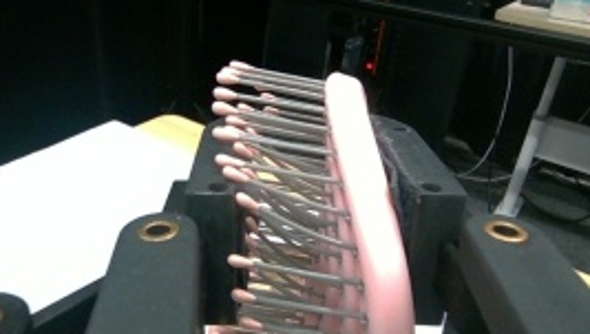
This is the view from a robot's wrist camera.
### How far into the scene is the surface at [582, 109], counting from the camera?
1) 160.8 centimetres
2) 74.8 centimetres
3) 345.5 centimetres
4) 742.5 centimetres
1

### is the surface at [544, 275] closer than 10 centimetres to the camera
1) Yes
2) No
1

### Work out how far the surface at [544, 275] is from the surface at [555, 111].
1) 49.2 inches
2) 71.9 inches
2

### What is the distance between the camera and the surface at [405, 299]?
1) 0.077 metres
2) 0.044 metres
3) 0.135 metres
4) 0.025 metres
1

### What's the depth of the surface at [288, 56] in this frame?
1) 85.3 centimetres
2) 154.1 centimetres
2

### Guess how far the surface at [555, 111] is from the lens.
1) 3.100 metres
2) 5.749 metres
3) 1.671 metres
3

